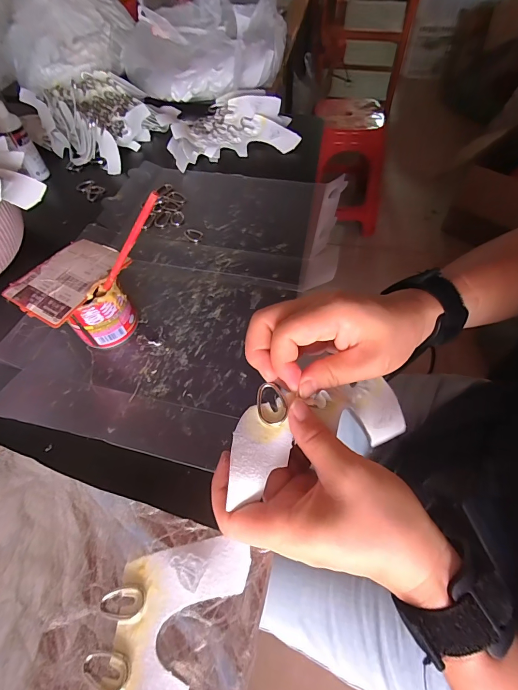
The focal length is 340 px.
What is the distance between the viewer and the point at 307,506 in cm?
18.8

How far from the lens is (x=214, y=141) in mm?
567

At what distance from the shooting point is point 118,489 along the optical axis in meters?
0.295

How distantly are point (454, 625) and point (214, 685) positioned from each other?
16.3 centimetres

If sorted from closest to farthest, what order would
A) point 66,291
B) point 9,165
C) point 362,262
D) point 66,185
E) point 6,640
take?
point 6,640 → point 66,291 → point 9,165 → point 66,185 → point 362,262

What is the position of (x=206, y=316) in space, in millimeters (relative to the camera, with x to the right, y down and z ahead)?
(-59, -34, 391)

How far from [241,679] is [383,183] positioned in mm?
1851

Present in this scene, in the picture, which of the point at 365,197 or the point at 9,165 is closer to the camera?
the point at 9,165

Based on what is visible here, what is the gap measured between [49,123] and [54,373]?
0.468 m

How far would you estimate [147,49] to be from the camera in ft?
2.253

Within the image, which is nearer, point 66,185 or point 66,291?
point 66,291

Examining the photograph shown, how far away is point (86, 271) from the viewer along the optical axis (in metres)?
0.339

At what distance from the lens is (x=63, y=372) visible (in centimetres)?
36.2

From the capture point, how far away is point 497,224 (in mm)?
1261

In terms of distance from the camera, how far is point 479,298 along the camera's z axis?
0.259m

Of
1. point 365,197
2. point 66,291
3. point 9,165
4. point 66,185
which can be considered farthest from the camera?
point 365,197

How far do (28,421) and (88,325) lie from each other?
10.1 centimetres

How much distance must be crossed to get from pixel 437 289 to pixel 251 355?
144mm

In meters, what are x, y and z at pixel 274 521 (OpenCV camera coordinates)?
(0.008, 0.092, 0.187)

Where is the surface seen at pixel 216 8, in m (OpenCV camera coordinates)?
(-0.091, -0.727, 0.702)

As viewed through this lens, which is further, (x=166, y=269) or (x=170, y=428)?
(x=166, y=269)

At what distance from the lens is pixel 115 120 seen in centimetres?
56.0

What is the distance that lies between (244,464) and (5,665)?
22.2cm
